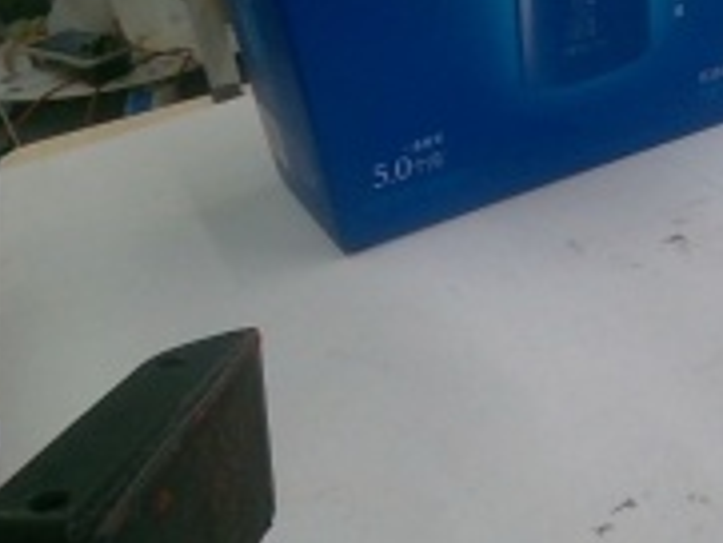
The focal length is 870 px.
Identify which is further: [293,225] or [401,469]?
[293,225]

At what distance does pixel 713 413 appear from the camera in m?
0.28

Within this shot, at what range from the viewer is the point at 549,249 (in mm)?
389

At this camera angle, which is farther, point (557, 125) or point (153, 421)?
point (557, 125)

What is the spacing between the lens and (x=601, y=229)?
1.291 feet

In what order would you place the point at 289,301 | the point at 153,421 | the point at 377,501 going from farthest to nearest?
the point at 289,301, the point at 377,501, the point at 153,421

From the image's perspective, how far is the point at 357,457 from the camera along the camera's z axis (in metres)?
0.30

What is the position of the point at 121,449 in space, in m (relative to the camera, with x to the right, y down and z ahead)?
(-0.019, 0.015, 0.076)

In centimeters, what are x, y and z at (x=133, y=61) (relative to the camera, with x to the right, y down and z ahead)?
(-73.6, -69.5, 313.9)

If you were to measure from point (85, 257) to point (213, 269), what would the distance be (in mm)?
83

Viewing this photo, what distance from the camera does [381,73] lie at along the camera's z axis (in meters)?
0.39

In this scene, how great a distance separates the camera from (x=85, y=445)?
0.08 metres

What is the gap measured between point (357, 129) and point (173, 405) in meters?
0.32

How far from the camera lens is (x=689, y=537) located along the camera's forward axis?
24.1 centimetres

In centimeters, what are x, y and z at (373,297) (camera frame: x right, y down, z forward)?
(0.7, 1.2, 38.7)

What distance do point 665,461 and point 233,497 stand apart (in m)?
0.21

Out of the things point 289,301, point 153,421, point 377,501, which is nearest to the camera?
point 153,421

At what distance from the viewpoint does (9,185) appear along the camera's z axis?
24.14 inches

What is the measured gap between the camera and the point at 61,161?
0.63m

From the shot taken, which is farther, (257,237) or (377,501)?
(257,237)

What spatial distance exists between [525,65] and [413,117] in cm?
5.9

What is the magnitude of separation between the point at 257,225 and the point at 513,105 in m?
0.15

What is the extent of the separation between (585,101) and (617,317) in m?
0.14
